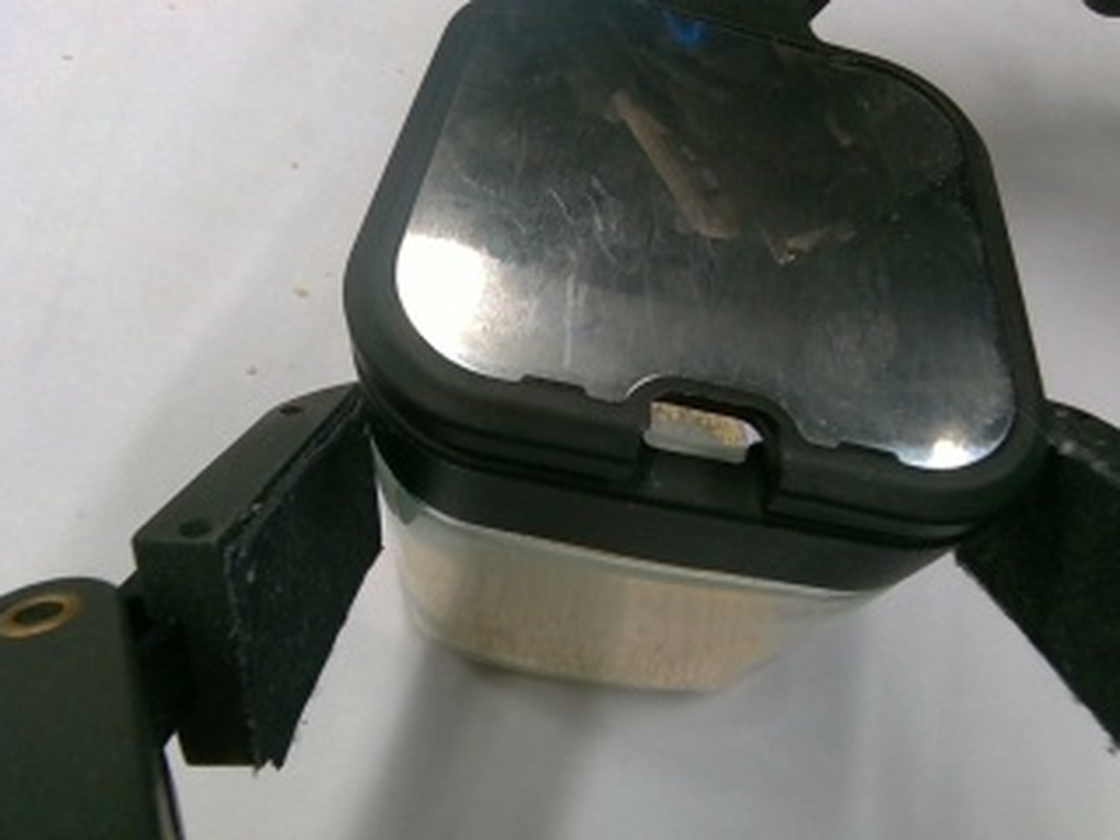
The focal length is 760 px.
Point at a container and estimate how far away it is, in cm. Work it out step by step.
Pixel: (687, 309)
Opposite edges: (355, 344), (1027, 344)
Size in the image = 1027 − 355 = 672 px
Actual size ≈ 7.1 cm
Distance from the camera = focal length × actual size / size in the image = 760 × 7.1 / 672 = 8.0 cm
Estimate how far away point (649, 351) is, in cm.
7.6
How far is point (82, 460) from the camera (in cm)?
14.9
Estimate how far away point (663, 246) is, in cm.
7.9
